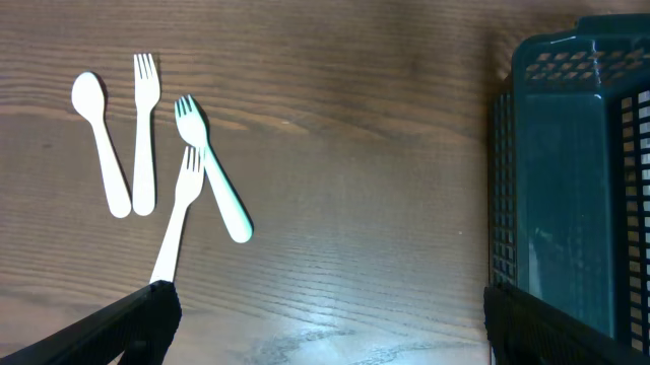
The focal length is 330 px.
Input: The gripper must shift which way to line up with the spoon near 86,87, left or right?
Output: Left.
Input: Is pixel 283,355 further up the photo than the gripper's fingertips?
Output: No.
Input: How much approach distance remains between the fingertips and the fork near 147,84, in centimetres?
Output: 28 centimetres.
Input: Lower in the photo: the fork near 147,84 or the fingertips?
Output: The fingertips.
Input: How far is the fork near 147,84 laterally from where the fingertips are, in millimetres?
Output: 187 millimetres left.
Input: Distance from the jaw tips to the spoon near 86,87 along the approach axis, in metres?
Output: 0.28 metres.
